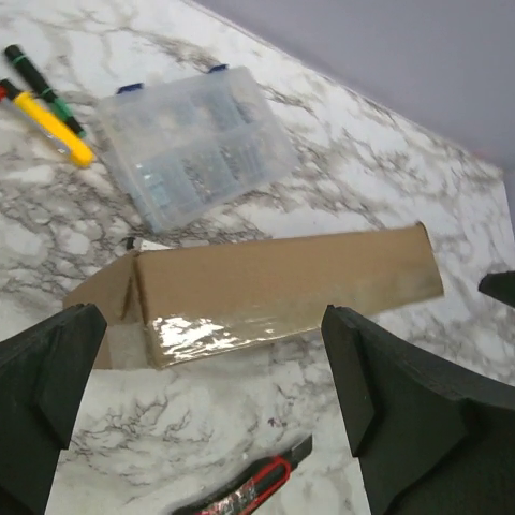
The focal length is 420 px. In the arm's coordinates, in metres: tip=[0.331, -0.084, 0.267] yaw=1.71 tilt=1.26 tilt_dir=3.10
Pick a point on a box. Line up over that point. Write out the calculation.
Box: pixel (180, 305)
Spot straight below the gripper: (139, 344)
Error right in the picture ≈ 0.019 m
Error up in the picture ≈ 0.021 m
Picture right, in the arm's axes = (cos(yaw), sin(yaw)) = (cos(1.71), sin(1.71)) = (-0.139, 0.990)
Picture up, in the arm's axes = (-sin(yaw), cos(yaw)) = (-0.990, -0.139)
Move = error right × picture right + error up × picture up = 0.019 × (-0.139, 0.990) + 0.021 × (-0.990, -0.139) = (-0.023, 0.016) m
Target = tip + move = (0.331, -0.084) + (-0.023, 0.016) = (0.308, -0.068) m
Length of the move = √((-0.023)² + 0.016²) = 0.028 m
Lined up already (within 0.02 m)? 0.028 ≥ 0.02, so no
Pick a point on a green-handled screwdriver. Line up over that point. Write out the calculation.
Green-handled screwdriver: pixel (16, 58)
Spot straight below the gripper: (139, 344)
Error right in the picture ≈ -0.087 m
Error up in the picture ≈ 0.272 m
Picture right, in the arm's axes = (cos(yaw), sin(yaw)) = (cos(1.71), sin(1.71)) = (-0.139, 0.990)
Picture up, in the arm's axes = (-sin(yaw), cos(yaw)) = (-0.990, -0.139)
Move = error right × picture right + error up × picture up = -0.087 × (-0.139, 0.990) + 0.272 × (-0.990, -0.139) = (-0.257, -0.124) m
Target = tip + move = (0.331, -0.084) + (-0.257, -0.124) = (0.074, -0.208) m
Length of the move = √((-0.257)² + (-0.124)²) = 0.285 m
Lined up already (within 0.02 m)? 0.285 ≥ 0.02, so no
